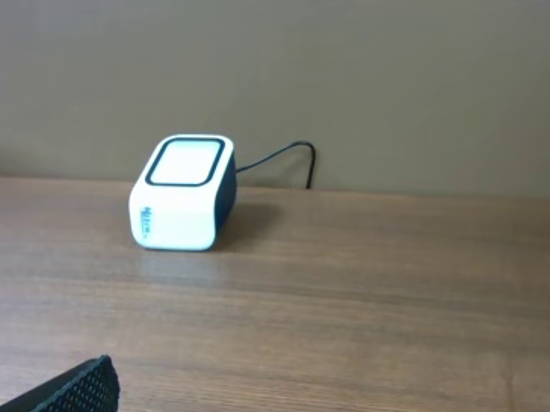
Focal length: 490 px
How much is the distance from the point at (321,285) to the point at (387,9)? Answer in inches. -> 12.4 inches
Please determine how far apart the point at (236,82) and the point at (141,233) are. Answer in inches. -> 8.7 inches
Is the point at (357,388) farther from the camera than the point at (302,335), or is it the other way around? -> the point at (302,335)
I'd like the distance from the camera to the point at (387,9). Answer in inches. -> 20.9 inches
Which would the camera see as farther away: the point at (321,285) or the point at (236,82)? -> the point at (236,82)
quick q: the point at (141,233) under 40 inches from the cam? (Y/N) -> Y
